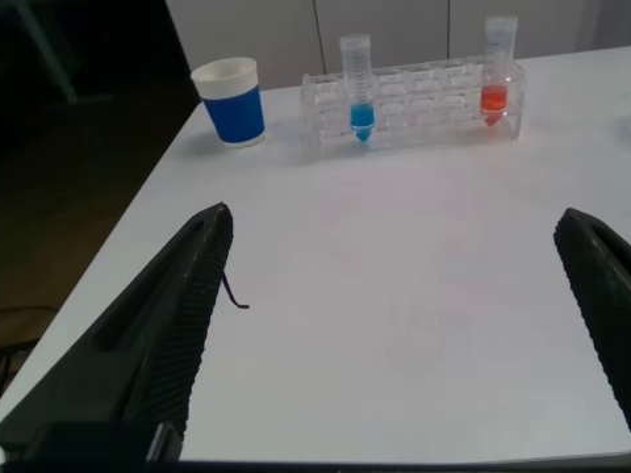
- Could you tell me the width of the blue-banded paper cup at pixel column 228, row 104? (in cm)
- about 6.1 cm
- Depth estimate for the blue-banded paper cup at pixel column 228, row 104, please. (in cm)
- about 49.5 cm
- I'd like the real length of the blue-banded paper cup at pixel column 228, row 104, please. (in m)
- about 0.108 m
